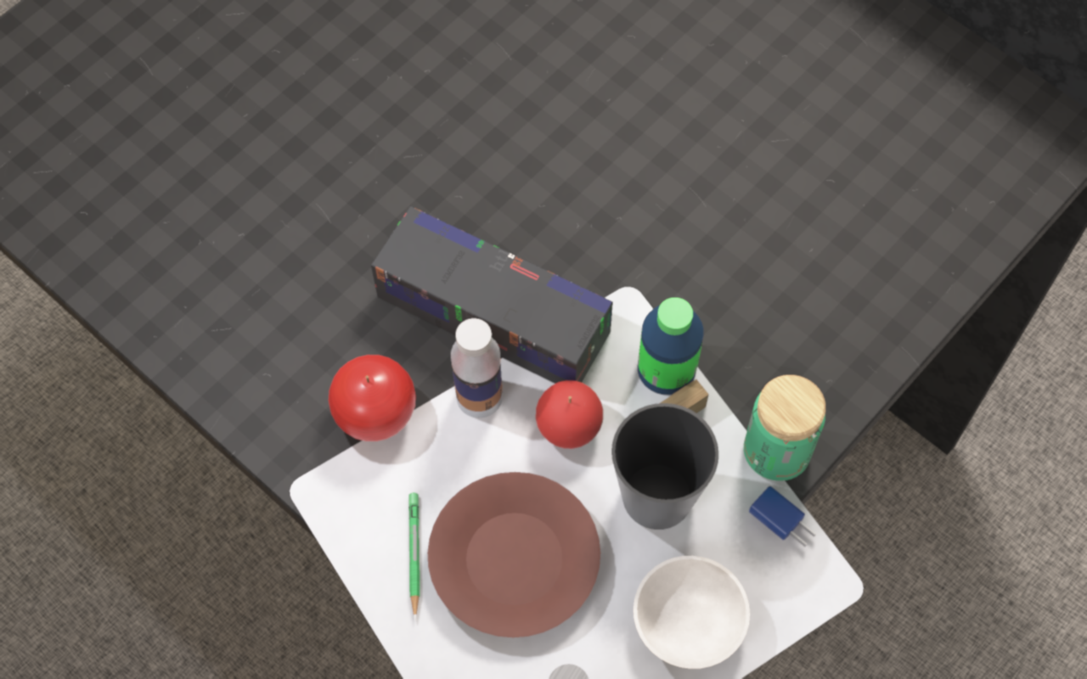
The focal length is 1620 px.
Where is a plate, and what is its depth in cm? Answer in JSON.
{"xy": [514, 554], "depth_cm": 143.0}
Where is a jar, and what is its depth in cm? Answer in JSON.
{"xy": [785, 428], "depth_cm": 137.0}
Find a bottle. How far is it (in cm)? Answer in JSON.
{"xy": [669, 347], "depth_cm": 142.4}
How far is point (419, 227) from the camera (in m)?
1.50
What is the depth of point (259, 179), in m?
1.60
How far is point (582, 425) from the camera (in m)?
1.44
